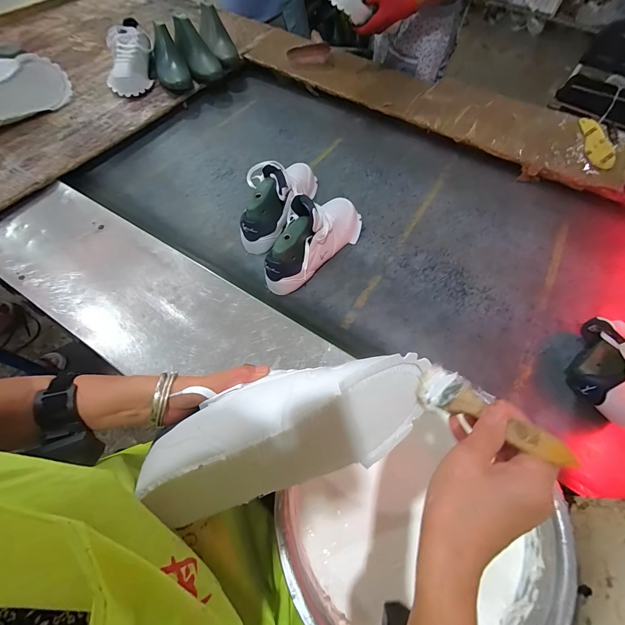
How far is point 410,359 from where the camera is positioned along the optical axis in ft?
0.988

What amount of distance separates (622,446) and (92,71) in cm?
159.3

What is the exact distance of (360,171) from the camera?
32.90 inches

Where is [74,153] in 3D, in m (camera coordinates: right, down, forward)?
(-0.590, -0.393, 0.756)

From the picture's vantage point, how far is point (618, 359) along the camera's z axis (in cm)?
51.8

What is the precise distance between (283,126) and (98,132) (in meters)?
0.495

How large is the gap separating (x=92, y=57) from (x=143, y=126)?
44.2 centimetres

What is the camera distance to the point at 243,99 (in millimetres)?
962

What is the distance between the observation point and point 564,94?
4.269 feet

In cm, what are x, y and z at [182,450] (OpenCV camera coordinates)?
(-11.8, 12.5, 27.6)

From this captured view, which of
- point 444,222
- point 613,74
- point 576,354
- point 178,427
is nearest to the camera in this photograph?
point 178,427

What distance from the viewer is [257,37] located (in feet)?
3.661

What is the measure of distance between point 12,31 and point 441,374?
67.27 inches

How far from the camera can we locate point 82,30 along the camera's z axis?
110.6cm

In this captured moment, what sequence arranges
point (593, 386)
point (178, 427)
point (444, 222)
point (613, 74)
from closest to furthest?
point (178, 427)
point (593, 386)
point (444, 222)
point (613, 74)

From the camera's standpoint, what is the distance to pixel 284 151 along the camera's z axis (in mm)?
855

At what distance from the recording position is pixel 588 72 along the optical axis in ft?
4.461

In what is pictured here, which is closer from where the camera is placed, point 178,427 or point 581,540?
point 178,427

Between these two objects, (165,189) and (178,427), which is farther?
(165,189)

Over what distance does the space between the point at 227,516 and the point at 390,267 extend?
1.759 ft

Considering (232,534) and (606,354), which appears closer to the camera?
(232,534)

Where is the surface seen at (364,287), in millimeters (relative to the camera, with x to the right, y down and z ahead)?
(110, -54, 644)

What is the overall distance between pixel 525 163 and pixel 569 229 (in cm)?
21.5
